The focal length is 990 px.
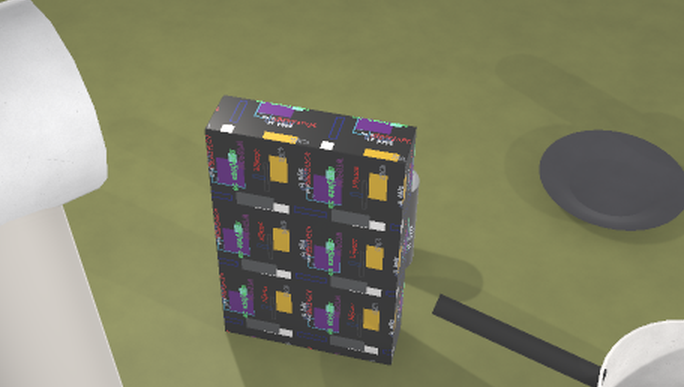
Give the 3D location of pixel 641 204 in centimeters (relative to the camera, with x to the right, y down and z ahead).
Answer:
(38.3, 1.4, 126.6)

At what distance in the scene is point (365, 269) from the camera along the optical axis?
98.9 cm

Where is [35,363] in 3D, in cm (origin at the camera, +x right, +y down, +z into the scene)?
(-14.8, 8.2, 48.5)

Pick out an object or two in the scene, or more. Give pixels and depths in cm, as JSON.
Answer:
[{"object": "plate", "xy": [614, 180], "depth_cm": 129.8}, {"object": "box", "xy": [311, 225], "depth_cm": 96.6}]

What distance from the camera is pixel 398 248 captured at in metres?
0.957

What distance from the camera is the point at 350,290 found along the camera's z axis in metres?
1.016

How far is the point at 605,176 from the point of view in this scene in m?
1.304

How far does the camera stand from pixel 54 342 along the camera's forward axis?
48.7 centimetres

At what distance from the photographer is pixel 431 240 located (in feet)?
4.007

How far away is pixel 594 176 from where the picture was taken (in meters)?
1.304

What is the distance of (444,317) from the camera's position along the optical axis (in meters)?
0.965
